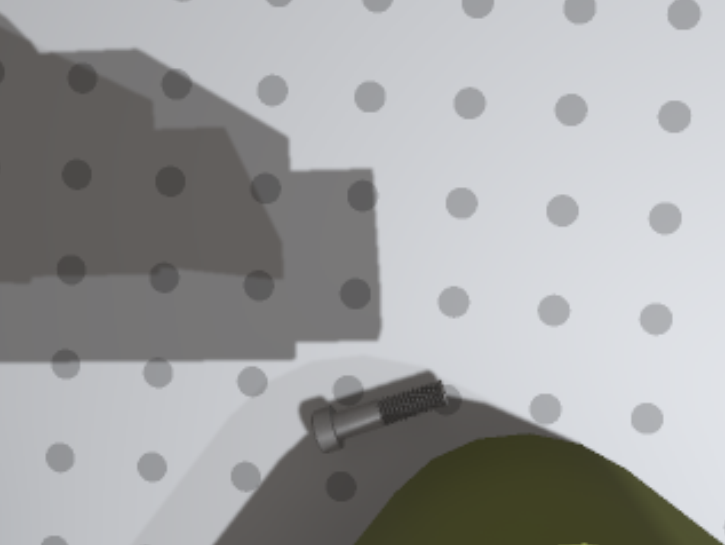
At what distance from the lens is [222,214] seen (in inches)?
7.86

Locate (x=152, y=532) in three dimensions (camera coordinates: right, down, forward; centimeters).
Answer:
(-6.3, 7.8, 21.1)

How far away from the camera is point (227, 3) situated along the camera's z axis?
0.633 feet

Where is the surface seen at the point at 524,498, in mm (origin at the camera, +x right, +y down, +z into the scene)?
(37, 51, 159)

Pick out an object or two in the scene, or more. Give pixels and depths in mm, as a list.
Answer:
- bolt (373,415): 192 mm

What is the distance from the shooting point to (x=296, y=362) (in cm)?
20.3

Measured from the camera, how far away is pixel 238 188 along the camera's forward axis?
0.20 meters

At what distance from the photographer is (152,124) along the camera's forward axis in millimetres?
198

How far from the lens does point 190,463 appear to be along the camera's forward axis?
208 mm

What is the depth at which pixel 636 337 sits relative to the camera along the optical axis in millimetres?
195

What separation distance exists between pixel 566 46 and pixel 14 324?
0.597ft

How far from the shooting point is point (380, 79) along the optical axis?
7.56 inches
